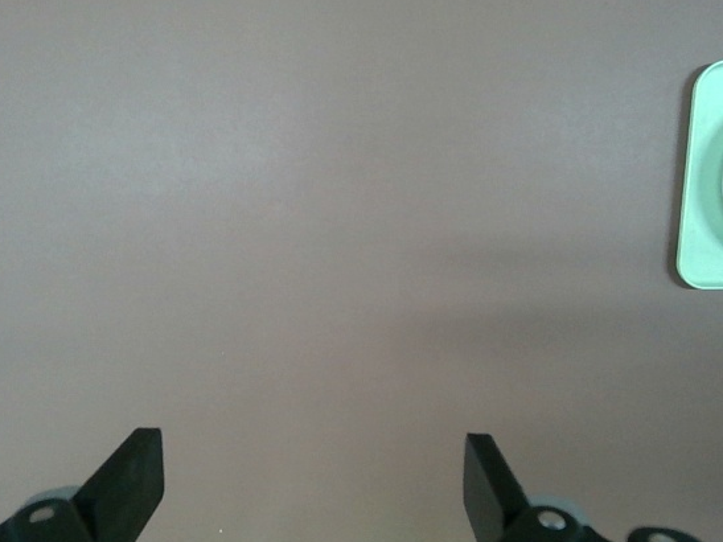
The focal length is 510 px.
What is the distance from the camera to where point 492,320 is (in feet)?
2.095

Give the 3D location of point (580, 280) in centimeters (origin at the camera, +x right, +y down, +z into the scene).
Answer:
(26.9, 1.2, 63.4)

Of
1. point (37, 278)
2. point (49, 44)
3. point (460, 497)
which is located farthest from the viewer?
point (460, 497)

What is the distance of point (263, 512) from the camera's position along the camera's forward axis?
0.669 metres

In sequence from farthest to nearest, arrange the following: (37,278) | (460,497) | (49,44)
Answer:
(460,497) → (37,278) → (49,44)

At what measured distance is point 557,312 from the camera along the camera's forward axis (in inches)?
25.17

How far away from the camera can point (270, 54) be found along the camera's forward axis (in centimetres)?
58.6

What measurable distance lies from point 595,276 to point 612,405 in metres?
0.169

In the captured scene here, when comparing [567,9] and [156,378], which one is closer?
[567,9]

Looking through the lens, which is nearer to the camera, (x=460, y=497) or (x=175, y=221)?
(x=175, y=221)

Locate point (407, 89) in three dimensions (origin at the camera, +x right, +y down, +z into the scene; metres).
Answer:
(0.054, -0.211, 0.596)

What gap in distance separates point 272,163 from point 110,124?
0.645 ft

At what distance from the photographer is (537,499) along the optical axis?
674 millimetres

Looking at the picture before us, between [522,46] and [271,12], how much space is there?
0.292m

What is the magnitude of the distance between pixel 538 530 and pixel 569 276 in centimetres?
57.2

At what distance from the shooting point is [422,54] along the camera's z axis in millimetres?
591

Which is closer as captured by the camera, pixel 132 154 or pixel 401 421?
pixel 132 154

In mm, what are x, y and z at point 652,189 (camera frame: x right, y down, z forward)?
(349, -98, 621)

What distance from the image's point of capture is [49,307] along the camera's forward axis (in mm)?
621

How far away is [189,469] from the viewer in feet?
2.157

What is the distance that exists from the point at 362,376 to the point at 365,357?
0.024m

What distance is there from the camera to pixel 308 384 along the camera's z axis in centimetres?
64.4

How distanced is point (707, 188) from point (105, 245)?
0.727 m
